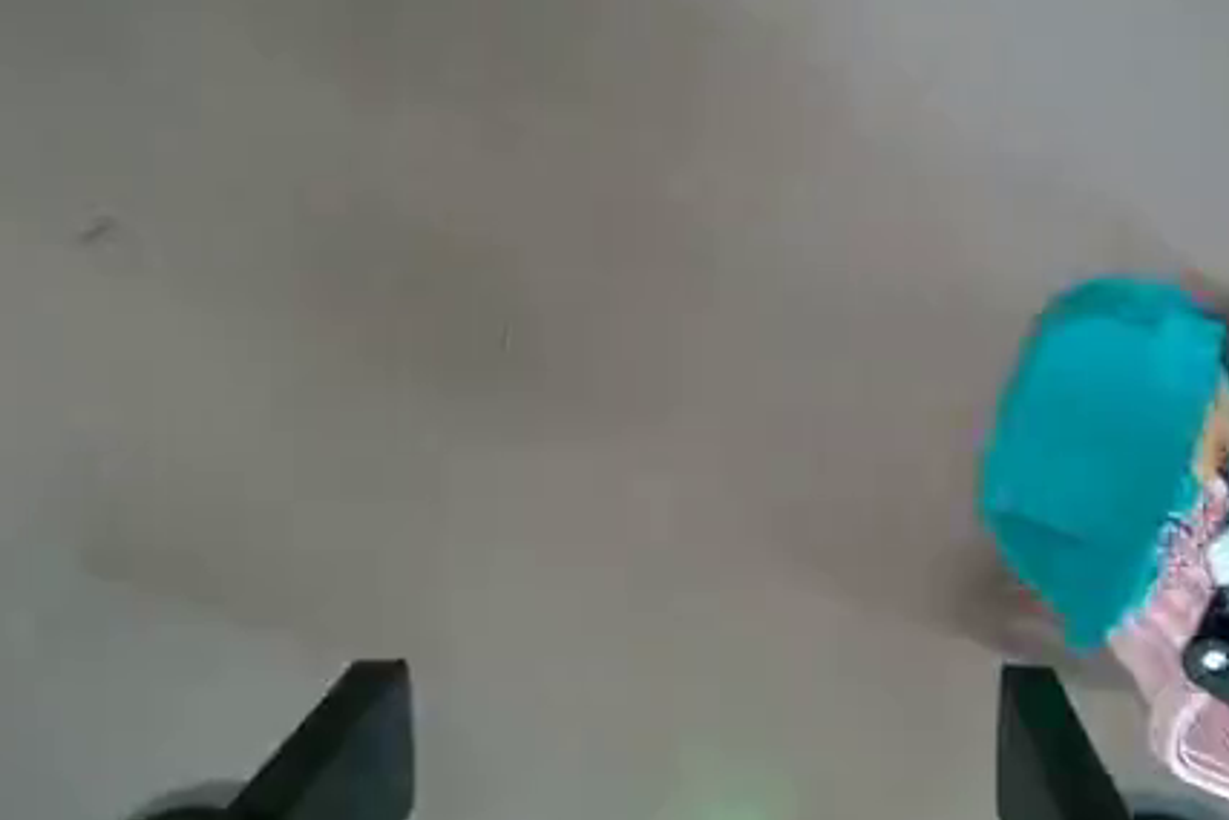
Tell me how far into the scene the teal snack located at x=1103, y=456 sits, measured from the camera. 9.2 in
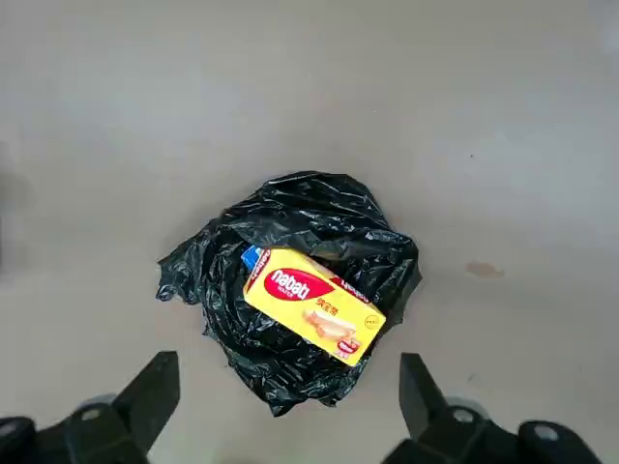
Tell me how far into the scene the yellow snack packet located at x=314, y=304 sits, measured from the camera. 21.7 in
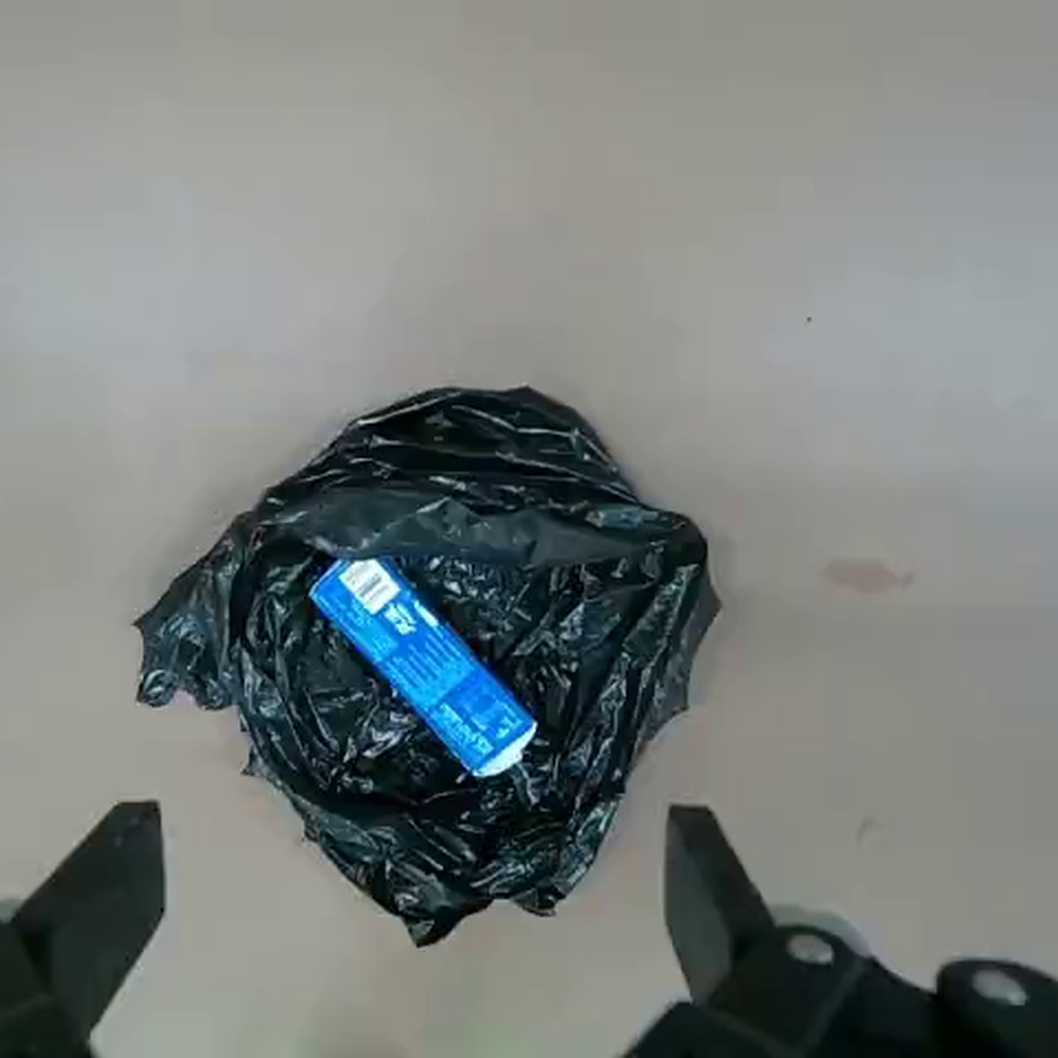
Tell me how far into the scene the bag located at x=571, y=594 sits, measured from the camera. 24.8 in
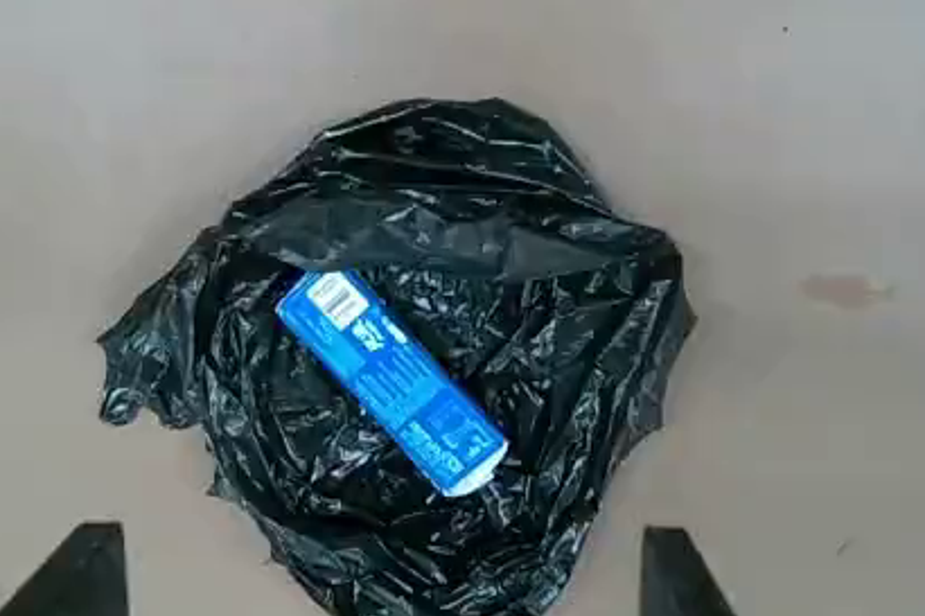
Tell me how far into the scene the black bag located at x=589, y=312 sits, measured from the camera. 24.7 in
